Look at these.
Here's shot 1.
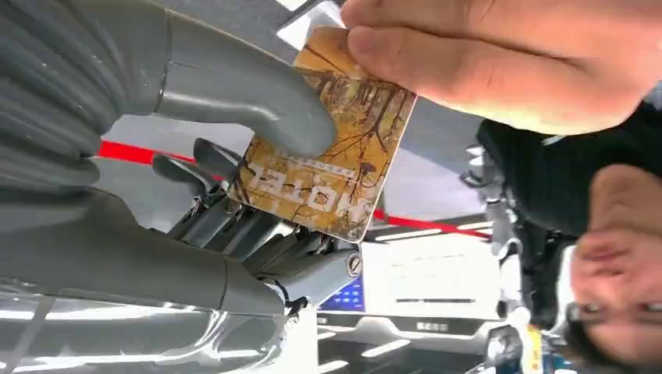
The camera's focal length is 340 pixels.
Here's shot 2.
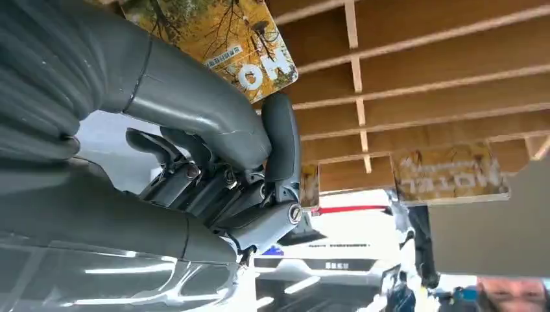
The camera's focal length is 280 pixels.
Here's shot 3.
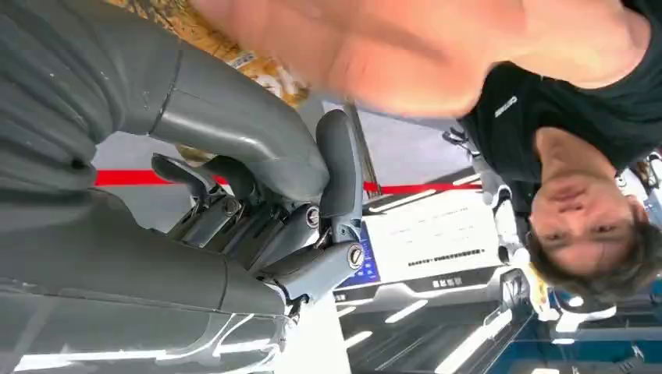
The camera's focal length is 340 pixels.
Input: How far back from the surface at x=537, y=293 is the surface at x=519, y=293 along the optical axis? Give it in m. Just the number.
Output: 2.61
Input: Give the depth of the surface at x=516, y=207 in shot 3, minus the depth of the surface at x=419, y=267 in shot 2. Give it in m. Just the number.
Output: -0.25
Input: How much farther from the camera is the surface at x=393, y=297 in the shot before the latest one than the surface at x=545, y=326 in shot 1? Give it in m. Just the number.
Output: 2.95
